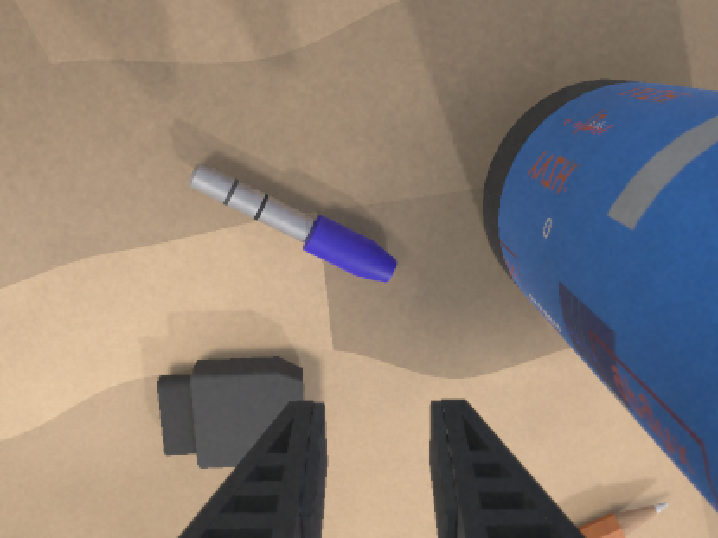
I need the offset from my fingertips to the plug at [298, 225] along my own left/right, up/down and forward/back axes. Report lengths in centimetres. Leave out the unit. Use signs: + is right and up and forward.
-1.8, +2.6, +4.2
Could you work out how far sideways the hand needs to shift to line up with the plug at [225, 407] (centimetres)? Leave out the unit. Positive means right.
-3.7
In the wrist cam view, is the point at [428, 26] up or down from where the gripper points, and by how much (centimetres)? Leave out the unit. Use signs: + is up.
+6.7
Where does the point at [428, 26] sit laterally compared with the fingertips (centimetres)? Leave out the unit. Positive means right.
+1.2
